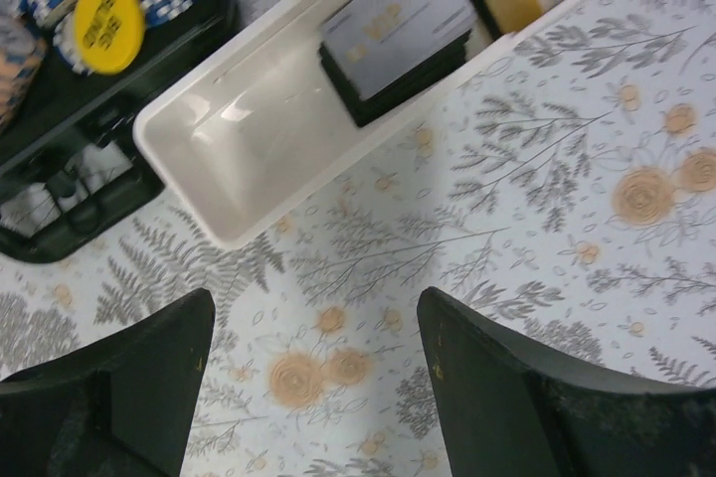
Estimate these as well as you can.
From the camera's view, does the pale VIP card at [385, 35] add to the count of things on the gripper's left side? No.
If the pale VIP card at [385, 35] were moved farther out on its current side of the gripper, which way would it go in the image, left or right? Right.
